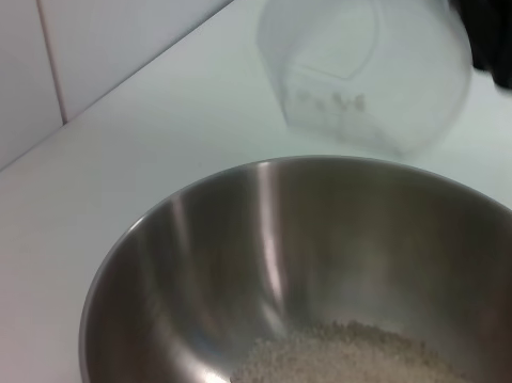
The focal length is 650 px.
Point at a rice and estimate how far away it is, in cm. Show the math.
Position in the image: (358, 377)
Endpoints: (235, 371), (455, 371)
Apparent size = 455 − 235 = 220 px
Real size ≈ 11.7 cm
Distance = focal length × real size / apparent size = 650 × 11.7 / 220 = 34.6 cm
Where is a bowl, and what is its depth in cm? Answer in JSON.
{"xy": [283, 259], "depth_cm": 38.7}
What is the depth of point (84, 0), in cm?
55.2
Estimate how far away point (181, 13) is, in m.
0.698
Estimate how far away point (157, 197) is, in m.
0.483
